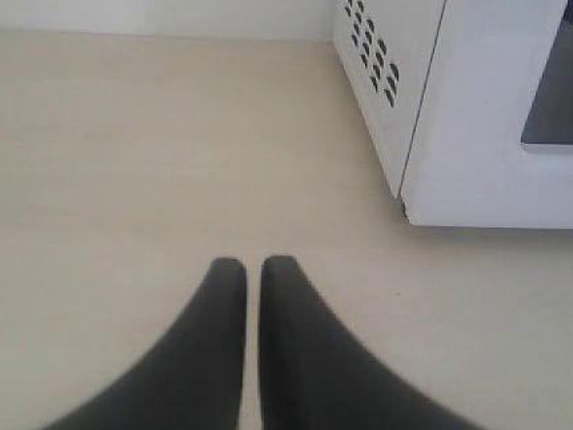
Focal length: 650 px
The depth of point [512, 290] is 39.7 centimetres.
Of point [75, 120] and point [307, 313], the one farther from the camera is point [75, 120].
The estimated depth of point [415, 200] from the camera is 38.6 centimetres.
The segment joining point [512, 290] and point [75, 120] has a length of 33.8 centimetres.
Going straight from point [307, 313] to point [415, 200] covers 30.0 centimetres.
